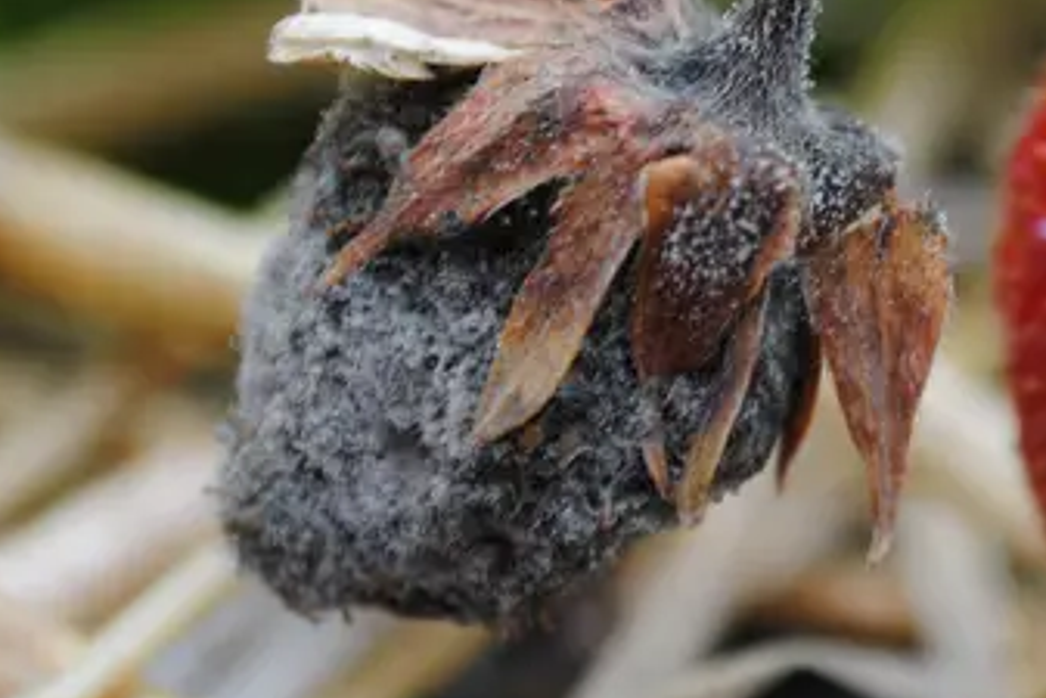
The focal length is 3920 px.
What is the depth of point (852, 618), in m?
0.17
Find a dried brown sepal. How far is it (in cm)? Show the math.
Pixel: (883, 336)
Edges: (873, 556), (892, 196)
Size in pixels = √((892 - 873)² + (556 - 196)²) = 361 px
Real size ≈ 1.2 cm
Distance from the camera = focal length × real size / size in pixels = 3920 × 1.2 / 361 = 13.0 cm
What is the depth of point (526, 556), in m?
0.13
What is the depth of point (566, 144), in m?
0.12
